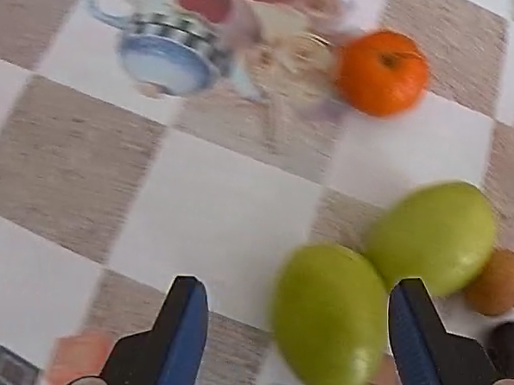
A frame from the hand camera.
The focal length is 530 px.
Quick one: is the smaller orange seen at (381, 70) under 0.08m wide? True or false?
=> True
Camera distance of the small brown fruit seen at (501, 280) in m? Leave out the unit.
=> 0.181
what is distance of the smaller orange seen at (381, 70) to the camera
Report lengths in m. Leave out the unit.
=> 0.201
